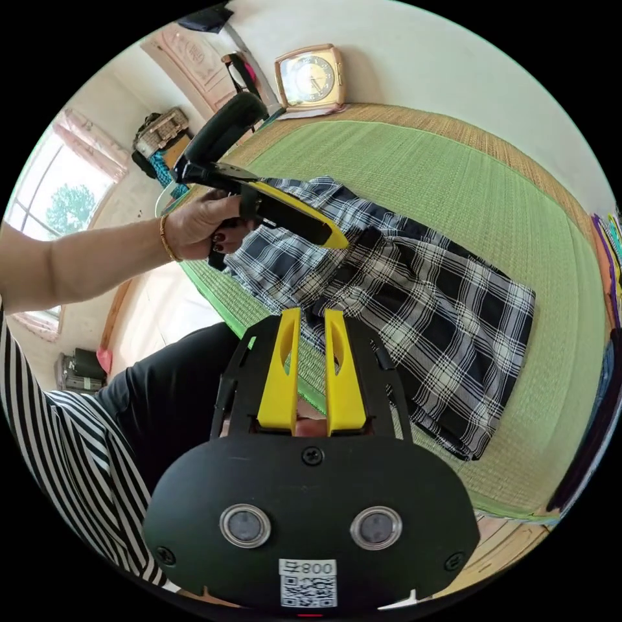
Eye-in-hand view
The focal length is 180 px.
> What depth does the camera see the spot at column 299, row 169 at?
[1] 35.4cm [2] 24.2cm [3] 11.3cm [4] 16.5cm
1
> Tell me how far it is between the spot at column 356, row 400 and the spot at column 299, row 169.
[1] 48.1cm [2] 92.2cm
1
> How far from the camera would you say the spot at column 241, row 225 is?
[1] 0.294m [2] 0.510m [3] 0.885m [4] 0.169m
4
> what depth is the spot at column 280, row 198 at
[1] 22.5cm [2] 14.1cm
2
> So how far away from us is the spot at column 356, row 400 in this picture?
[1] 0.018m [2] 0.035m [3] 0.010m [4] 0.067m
4
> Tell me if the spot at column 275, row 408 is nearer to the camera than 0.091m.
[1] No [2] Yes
2
